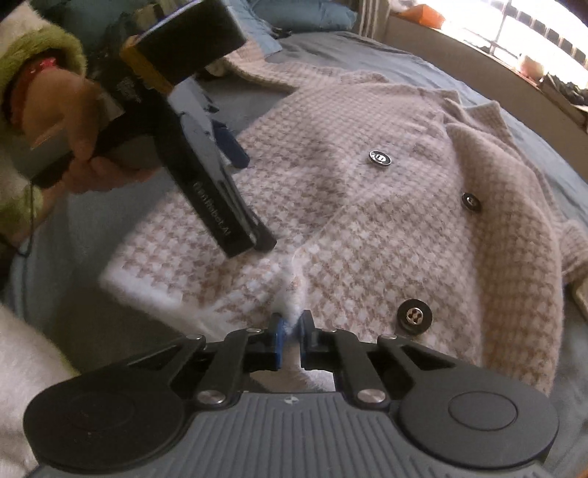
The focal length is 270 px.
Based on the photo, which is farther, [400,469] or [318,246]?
[318,246]

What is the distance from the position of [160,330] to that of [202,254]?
6.3 centimetres

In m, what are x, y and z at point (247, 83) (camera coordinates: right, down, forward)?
(-0.074, -0.278, 0.381)

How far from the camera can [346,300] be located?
0.164 m

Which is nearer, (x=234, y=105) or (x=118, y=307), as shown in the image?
(x=118, y=307)

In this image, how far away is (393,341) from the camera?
88mm

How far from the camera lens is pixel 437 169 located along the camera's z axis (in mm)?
276

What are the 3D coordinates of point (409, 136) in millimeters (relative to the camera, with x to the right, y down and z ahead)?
(154, -154, 314)

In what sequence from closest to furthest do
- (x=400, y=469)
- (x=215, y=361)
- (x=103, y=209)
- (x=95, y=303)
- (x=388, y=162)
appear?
(x=400, y=469)
(x=215, y=361)
(x=95, y=303)
(x=103, y=209)
(x=388, y=162)

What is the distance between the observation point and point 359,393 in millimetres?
60

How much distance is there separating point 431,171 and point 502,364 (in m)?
0.214

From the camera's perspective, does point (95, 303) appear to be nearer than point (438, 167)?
Yes

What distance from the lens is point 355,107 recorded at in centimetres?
34.4

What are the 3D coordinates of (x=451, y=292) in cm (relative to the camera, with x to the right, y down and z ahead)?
(12.4, 3.0, 18.7)

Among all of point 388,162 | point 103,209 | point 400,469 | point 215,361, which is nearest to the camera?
point 400,469

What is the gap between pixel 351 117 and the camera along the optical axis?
32.3 cm

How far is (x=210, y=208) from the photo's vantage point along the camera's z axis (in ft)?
0.466

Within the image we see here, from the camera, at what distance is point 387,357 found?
8.0 cm

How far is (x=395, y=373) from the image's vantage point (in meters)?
0.073

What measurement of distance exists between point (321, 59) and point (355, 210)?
523 millimetres

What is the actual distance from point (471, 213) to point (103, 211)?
368 mm

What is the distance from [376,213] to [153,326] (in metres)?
0.193

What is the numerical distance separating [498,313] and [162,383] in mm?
239
